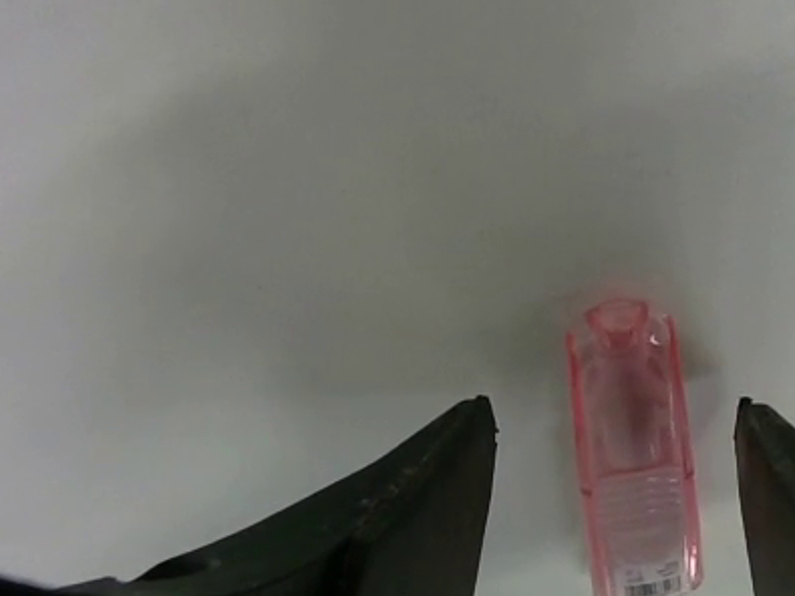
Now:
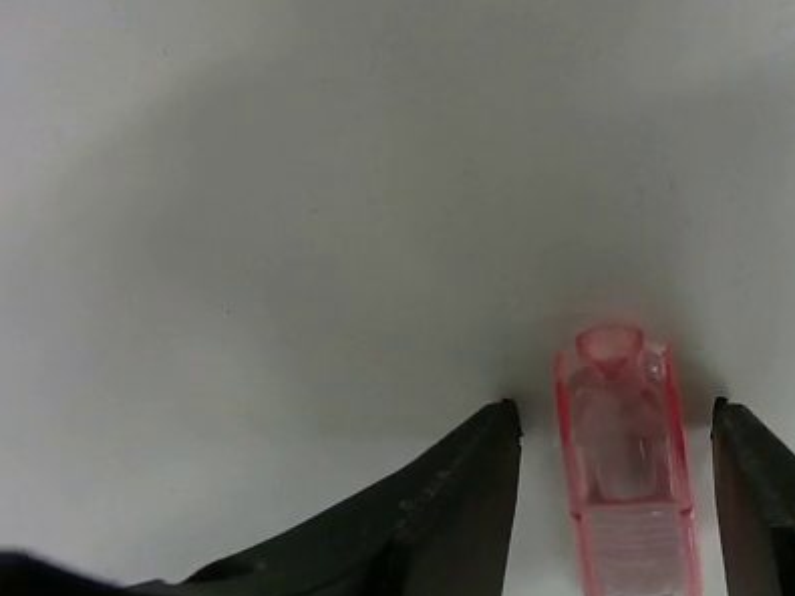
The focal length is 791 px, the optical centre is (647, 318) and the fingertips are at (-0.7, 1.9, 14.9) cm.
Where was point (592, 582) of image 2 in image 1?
[600, 559]
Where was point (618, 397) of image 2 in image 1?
[627, 366]
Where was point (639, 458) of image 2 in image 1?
[645, 425]
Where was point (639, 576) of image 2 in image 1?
[646, 546]
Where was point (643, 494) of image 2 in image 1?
[648, 461]
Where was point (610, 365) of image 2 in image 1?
[619, 335]
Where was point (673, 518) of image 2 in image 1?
[677, 482]
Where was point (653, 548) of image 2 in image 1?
[659, 515]
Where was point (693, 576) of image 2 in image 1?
[694, 539]
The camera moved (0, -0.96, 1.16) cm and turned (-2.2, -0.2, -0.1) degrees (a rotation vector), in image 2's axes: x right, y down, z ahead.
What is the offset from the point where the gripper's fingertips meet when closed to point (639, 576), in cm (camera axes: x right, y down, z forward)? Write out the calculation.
Match in image 1: (646, 546)
Lens distortion: small
Corrected for the turn = (646, 546) rotated by (2.2, 0.2, 0.1) degrees = (648, 513)
Shift in y = 513 - 576 = -63 px
Pixels from centre = 513 - 318 = 195 px
Depth = (focal length · move down - pixels from centre · move ahead) / shift = (791 · (-0.96) - 195 · 1.16) / (-63) = (-759.36 - 226.2) / (-63) = -985.56 / (-63) = 15.6 cm
Right of the camera = (x - centre x) · depth / focal length = (639 - 647) · 15.6 / 791 = -0.2 cm
Down from the camera = (y - centre y) · depth / focal length = (576 - 318) · 15.6 / 791 = 5.1 cm
From the fingertips = (right, down, depth) - fingertips = (-0.2, 5.1, 15.6) - (-0.7, 1.9, 14.9) = (0.5, 3.2, 0.7) cm
If I closed now, would that point be between the fingertips? no
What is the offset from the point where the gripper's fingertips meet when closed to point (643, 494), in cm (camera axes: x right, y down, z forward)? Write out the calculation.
Match in image 1: (648, 461)
Lens distortion: small
Corrected for the turn = (648, 461) rotated by (2.2, 0.2, 0.1) degrees = (651, 430)
Shift in y = 430 - 494 = -64 px
Pixels from centre = 430 - 318 = 112 px
Depth = (focal length · move down - pixels from centre · move ahead) / shift = (791 · (-0.96) - 112 · 1.16) / (-64) = (-759.36 - 129.92) / (-64) = -889.28 / (-64) = 13.9 cm
Right of the camera = (x - centre x) · depth / focal length = (643 - 647) · 13.9 / 791 = -0.1 cm
Down from the camera = (y - centre y) · depth / focal length = (494 - 318) · 13.9 / 791 = 3.1 cm
From the fingertips = (right, down, depth) - fingertips = (-0.1, 3.1, 13.9) - (-0.7, 1.9, 14.9) = (0.6, 1.2, -1.0) cm
If I closed now, would that point be between the fingertips? yes
